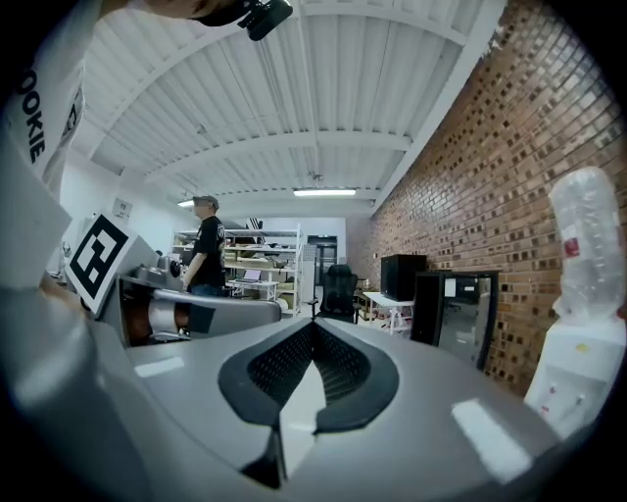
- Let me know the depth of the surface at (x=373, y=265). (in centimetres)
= 327.6
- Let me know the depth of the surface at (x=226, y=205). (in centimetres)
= 383.2
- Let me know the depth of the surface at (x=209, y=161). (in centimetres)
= 191.7
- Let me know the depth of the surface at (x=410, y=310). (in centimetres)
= 128.0
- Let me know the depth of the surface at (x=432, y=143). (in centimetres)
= 111.2
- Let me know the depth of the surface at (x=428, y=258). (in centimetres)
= 135.4
